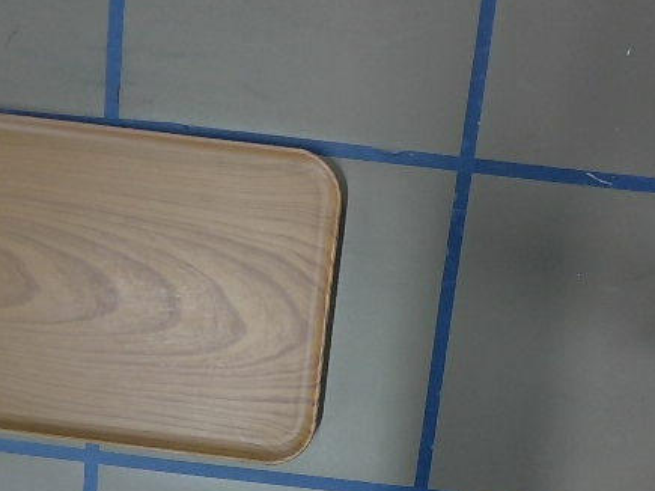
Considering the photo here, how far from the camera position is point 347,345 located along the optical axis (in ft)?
1.62

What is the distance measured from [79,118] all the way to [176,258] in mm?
115

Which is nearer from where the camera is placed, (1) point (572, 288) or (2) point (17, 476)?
(1) point (572, 288)

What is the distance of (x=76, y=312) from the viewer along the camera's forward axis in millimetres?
501

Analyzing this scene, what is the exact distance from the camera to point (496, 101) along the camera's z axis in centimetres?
47.2

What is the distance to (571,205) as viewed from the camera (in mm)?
476

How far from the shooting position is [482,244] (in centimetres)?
48.2

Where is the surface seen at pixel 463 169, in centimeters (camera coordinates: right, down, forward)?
(9.3, -5.2, 47.8)

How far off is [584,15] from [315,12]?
17.7 cm

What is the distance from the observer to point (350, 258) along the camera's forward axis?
1.601 ft

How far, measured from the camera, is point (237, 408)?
19.73 inches

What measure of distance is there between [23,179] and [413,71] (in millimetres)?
278

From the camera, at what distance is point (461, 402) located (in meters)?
0.49

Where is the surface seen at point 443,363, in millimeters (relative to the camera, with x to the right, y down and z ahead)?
(83, 84, 491)

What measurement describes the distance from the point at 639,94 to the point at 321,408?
306 mm

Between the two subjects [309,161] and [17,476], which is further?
[17,476]

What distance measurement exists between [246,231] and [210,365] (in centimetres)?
10.0

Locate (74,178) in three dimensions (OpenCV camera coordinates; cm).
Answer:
(-17.4, -4.6, 49.2)

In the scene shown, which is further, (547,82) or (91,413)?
(91,413)

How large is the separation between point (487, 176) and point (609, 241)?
96 millimetres

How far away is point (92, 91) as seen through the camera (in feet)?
1.60
